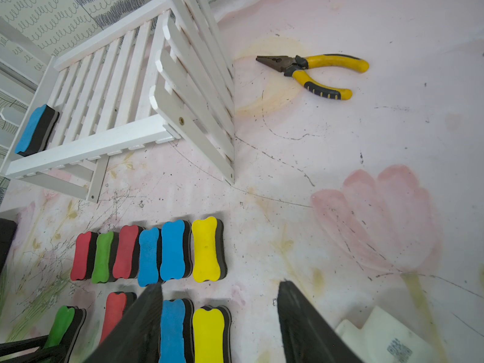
Operator: If I want the fingers aimed exactly at the yellow eraser seen at 211,320, how do I shift them without going forward?
A. 1 cm left, 14 cm up
B. 1 cm left, 14 cm down
Robot: B
Operator: How far do the arm's fingertips sit from the blue eraser seen at 176,260?
A. 5 cm
B. 10 cm
C. 3 cm
D. 18 cm
Robot: D
Operator: How far apart sideways are the gripper tips and the red eraser seen at 85,248, and in what direction?
A. 22 cm right
B. 22 cm left
Robot: B
Operator: Must the jaws be moved left so they line up with the yellow-topped eraser seen at 207,229?
A. No
B. Yes
Robot: B
Operator: From the fingertips, how far forward (along the gripper axis) is the yellow-topped eraser seen at 207,229?
A. 7 cm
B. 3 cm
C. 14 cm
Robot: C
Operator: how far do I still have to push forward to be even with the yellow eraser seen at 211,320
A. 22 cm
B. 12 cm
C. 39 cm
D. 7 cm
Robot: D
Operator: In the approach direction, what's the distance between the fingertips and the red eraser seen at 85,248?
A. 9 cm
B. 40 cm
C. 19 cm
D. 4 cm
Robot: C
